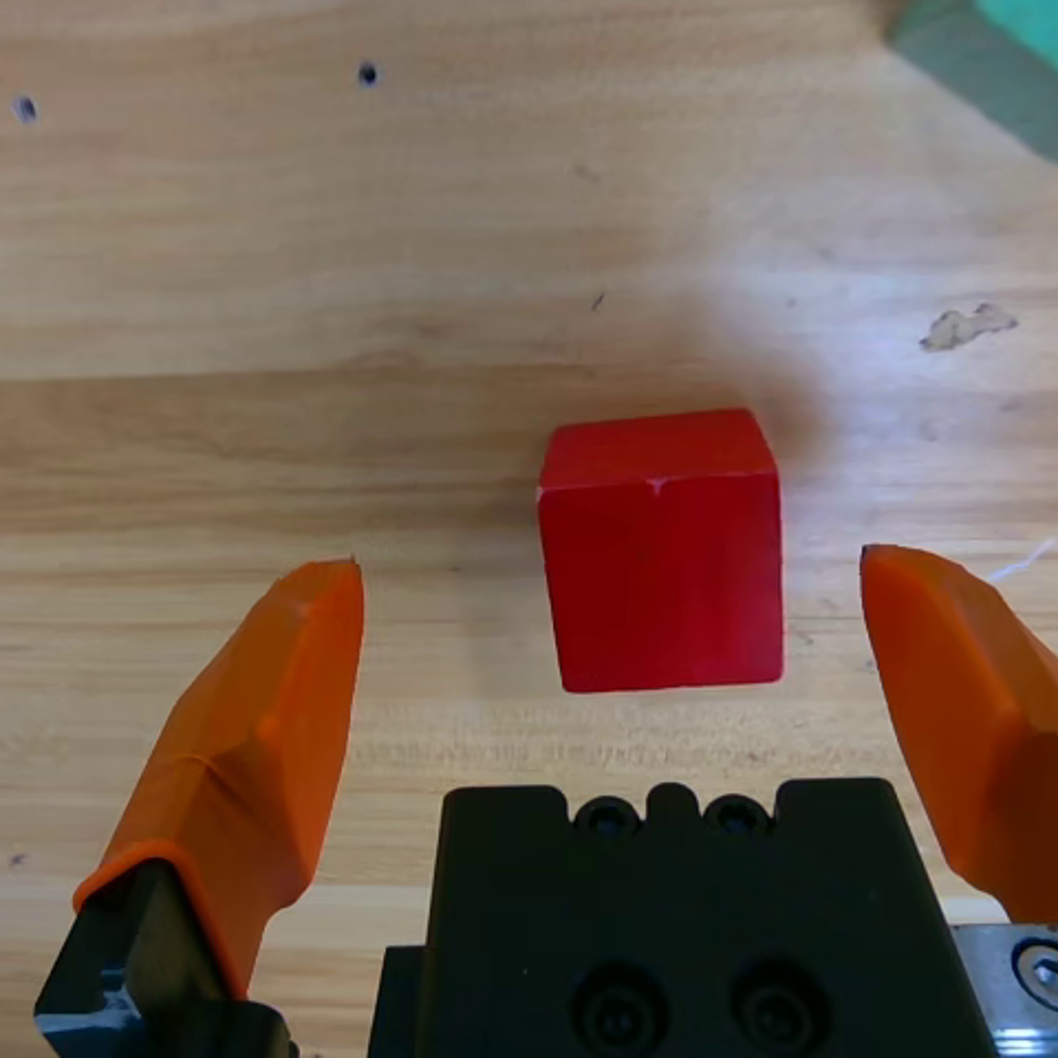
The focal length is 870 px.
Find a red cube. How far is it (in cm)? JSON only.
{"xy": [657, 508], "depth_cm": 14.1}
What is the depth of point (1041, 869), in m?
0.094
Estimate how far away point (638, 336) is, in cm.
17.2
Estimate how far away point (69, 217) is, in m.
0.171
